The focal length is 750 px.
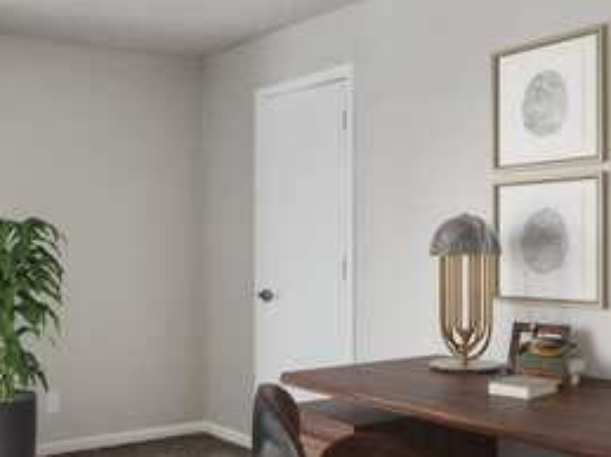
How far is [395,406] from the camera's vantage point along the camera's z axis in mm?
2493

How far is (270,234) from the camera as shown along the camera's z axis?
14.5 feet

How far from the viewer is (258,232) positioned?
14.7 feet

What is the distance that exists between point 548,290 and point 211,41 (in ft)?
7.88

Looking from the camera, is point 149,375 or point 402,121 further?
point 149,375

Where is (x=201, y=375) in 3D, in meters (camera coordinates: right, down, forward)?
(-0.69, 0.98, 4.91)

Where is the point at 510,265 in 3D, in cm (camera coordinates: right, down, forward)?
(79, 15, 331)

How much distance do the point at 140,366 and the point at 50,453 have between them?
79cm

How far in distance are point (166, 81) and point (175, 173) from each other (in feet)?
1.94

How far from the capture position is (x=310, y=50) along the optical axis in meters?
4.17

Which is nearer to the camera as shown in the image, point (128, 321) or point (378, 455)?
point (378, 455)

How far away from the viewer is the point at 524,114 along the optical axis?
3270 millimetres

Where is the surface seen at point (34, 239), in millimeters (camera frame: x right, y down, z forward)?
(-1356, 50, 3576)

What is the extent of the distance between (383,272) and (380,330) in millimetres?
283

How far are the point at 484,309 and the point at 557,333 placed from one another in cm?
30

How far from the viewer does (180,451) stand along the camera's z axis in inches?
172

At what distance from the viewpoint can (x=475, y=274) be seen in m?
3.13

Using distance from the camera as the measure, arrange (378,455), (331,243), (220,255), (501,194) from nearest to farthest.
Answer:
(378,455) < (501,194) < (331,243) < (220,255)

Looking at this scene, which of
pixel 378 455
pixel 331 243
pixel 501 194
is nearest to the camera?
pixel 378 455

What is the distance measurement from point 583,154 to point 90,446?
3.02m

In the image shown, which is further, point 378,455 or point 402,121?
point 402,121

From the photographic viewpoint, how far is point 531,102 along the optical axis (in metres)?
3.25

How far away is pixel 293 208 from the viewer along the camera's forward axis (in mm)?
4259
